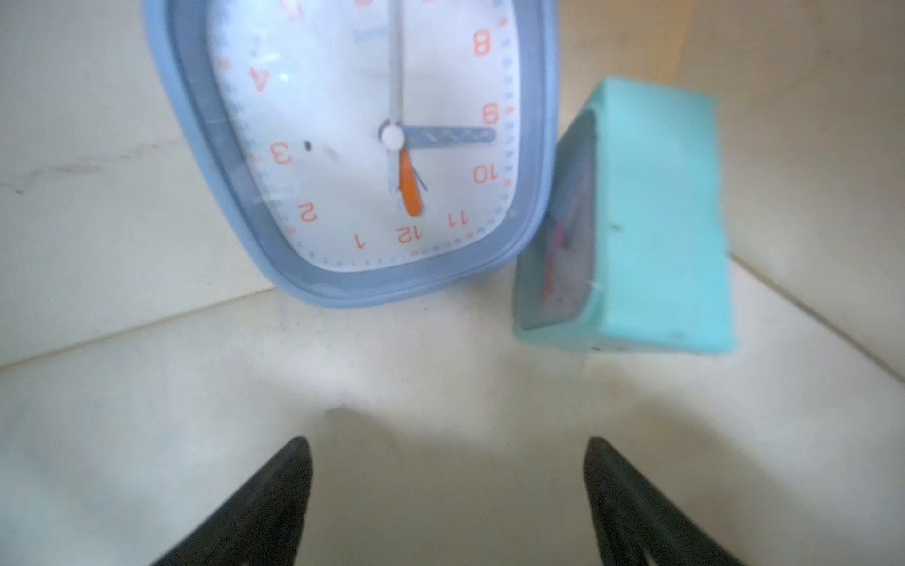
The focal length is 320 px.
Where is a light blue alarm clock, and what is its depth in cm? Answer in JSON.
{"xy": [369, 116], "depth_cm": 8.7}
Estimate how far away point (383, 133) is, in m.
0.09
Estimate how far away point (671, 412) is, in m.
0.12
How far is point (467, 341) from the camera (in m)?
0.13
